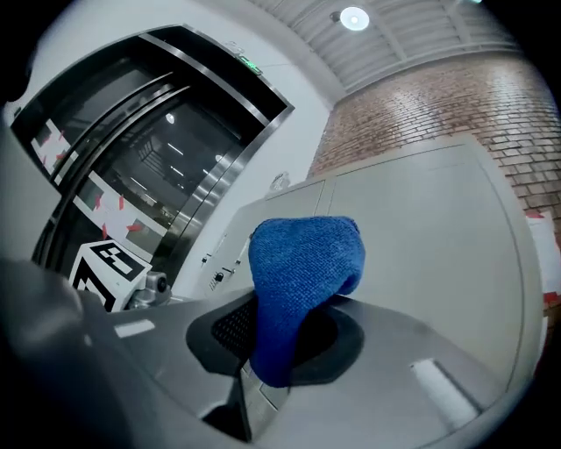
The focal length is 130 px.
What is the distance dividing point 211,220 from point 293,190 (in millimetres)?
517

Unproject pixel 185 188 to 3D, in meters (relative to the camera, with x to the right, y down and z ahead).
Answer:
(-0.645, -0.236, 0.775)

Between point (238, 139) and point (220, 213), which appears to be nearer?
point (220, 213)

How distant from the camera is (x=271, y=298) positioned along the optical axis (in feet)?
0.233

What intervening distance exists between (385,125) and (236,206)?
141.5cm

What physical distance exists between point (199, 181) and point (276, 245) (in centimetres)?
98.7

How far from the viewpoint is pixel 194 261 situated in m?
0.603

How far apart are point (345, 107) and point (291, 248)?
2819 millimetres

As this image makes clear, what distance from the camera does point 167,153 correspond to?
696 millimetres

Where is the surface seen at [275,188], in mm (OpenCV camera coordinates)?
(-20, -143, 551)

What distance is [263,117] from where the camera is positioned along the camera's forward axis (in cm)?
99.3

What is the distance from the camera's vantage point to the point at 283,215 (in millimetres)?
346

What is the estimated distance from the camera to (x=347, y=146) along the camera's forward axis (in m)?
1.070

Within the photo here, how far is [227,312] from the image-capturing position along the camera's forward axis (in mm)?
63

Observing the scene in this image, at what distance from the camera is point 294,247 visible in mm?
83

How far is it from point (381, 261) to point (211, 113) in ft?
4.720

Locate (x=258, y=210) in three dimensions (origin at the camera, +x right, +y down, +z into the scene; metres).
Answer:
(-0.085, -0.049, 0.499)

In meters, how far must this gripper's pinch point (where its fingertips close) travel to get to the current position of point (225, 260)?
0.414

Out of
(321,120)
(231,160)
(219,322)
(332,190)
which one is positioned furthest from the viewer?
(321,120)

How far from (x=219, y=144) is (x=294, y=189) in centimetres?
94.9

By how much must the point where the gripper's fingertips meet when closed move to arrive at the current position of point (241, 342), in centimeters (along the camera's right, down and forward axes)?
(-2.1, 3.3, -3.3)

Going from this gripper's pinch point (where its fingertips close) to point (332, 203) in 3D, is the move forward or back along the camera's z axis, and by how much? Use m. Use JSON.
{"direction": "forward", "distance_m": 0.136}

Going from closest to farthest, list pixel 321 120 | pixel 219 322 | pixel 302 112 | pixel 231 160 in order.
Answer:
pixel 219 322 < pixel 231 160 < pixel 302 112 < pixel 321 120

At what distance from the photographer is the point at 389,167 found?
0.183m

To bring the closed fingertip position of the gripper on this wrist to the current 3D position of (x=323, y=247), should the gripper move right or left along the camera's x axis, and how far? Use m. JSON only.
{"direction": "right", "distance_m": 0.033}

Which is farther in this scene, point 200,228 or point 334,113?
point 334,113

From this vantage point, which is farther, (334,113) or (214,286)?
(334,113)
